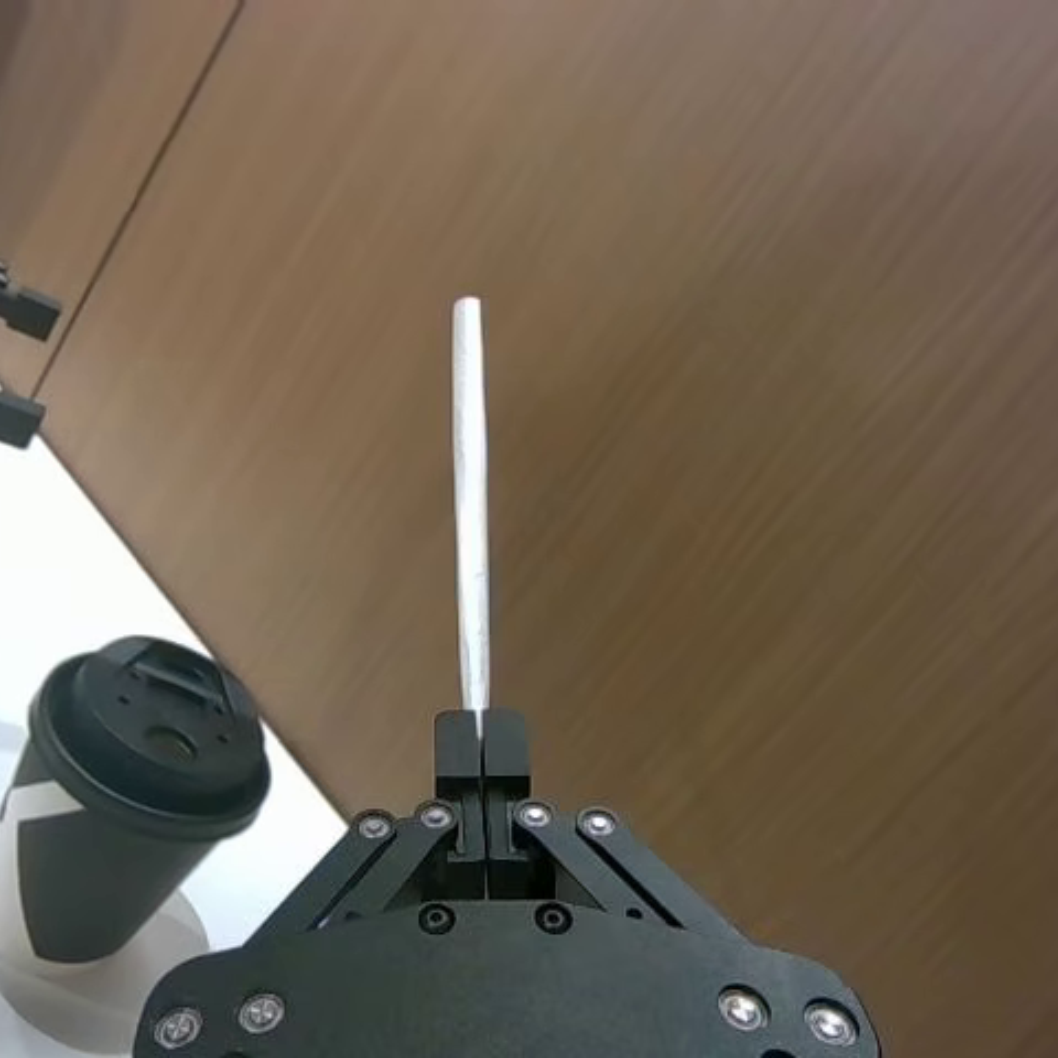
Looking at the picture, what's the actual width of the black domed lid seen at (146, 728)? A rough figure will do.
8cm
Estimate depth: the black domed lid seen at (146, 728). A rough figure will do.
29cm
